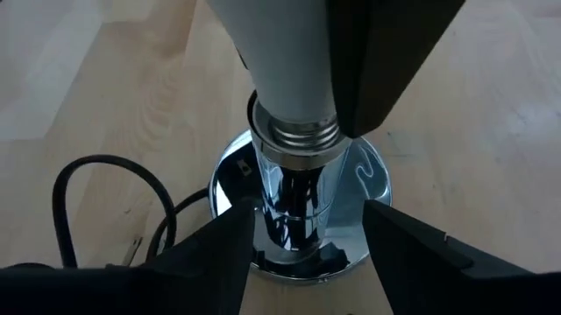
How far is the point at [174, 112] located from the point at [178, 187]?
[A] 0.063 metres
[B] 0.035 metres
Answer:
[A] 0.063 metres
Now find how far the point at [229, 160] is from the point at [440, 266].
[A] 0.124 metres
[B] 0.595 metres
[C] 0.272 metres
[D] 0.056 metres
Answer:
[A] 0.124 metres
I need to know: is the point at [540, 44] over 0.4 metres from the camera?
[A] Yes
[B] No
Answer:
[B] No
